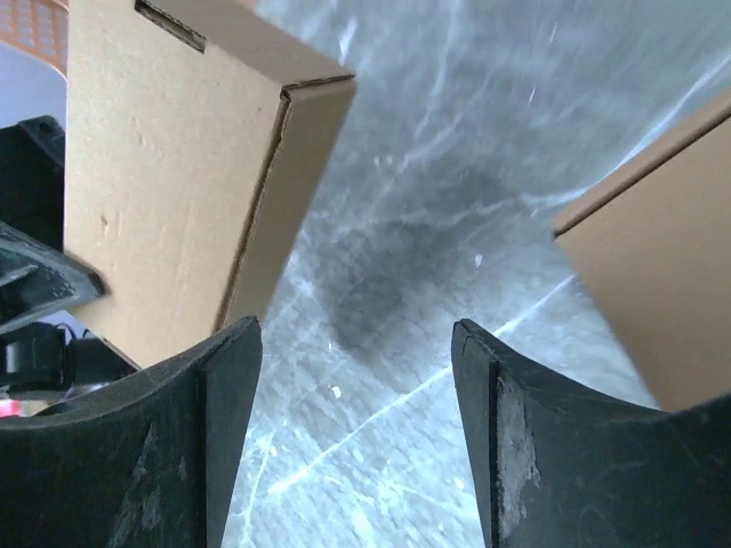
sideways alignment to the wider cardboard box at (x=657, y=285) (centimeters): right by 7.0
